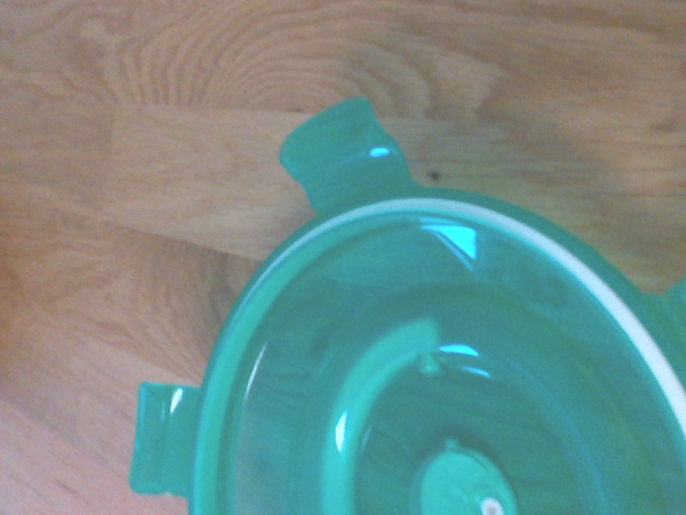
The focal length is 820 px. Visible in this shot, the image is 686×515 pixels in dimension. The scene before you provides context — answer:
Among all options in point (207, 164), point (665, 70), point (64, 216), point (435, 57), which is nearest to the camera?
point (665, 70)

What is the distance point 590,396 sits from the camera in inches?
7.54

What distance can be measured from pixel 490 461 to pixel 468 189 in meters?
0.074

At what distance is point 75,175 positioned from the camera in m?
0.376

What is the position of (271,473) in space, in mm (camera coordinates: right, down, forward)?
(-23, 68, 258)

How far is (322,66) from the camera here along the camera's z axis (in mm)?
267

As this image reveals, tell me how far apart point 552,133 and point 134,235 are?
0.637 ft

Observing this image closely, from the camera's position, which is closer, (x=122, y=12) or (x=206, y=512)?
(x=206, y=512)

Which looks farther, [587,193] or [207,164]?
[207,164]

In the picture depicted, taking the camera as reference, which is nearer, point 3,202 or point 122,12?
point 122,12

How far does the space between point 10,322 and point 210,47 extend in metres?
0.193

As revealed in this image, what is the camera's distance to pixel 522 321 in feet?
0.669

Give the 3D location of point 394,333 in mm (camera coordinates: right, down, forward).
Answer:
(15, 22, 232)

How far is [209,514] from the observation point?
24.7 cm

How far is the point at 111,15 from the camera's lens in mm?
354

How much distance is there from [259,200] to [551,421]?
0.133 m

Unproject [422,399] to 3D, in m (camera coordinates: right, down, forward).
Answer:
(0.023, 0.040, 0.230)

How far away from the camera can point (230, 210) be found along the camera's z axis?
299mm

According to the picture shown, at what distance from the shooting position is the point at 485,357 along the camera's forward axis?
8.42 inches

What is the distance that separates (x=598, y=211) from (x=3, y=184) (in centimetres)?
32.6

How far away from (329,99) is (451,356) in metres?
0.095

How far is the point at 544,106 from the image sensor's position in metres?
0.211

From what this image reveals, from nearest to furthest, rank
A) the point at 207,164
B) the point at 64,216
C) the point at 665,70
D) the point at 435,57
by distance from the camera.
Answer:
1. the point at 665,70
2. the point at 435,57
3. the point at 207,164
4. the point at 64,216
